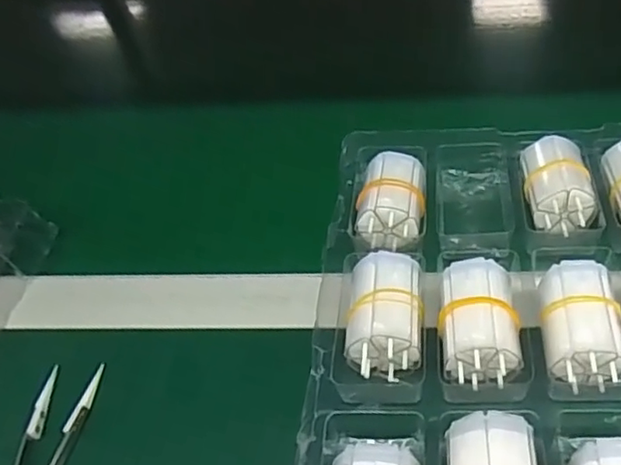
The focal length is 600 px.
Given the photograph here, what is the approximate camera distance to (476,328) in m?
0.28

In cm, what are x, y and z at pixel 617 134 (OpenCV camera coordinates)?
(20.8, -6.7, 38.1)

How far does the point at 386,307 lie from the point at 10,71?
0.90 meters

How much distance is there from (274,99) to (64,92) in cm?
42.0

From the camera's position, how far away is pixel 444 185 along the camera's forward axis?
410mm

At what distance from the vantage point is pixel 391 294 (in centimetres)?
30.7

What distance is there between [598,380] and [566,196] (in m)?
0.12

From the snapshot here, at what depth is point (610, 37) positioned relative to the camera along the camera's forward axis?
1411mm

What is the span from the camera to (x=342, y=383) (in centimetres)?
30.4

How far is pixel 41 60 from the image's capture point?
104.6 cm

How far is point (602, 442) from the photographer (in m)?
0.24

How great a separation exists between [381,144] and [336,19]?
1.01 m

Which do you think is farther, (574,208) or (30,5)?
(30,5)

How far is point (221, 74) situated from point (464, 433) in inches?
43.70

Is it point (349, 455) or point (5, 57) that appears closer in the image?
point (349, 455)

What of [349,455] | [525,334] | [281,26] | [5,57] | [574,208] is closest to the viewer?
[349,455]

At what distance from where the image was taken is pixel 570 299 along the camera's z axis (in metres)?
0.28

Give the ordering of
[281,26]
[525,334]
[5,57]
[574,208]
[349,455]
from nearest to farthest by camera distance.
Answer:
1. [349,455]
2. [525,334]
3. [574,208]
4. [5,57]
5. [281,26]

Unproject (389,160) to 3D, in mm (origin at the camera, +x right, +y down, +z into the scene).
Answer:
(52, -46, 386)

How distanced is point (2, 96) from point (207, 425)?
2.460 feet

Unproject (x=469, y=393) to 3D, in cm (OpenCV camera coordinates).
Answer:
(8.0, 8.1, 29.2)

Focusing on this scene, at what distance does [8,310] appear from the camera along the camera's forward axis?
411mm

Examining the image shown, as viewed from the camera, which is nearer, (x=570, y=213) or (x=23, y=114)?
(x=570, y=213)
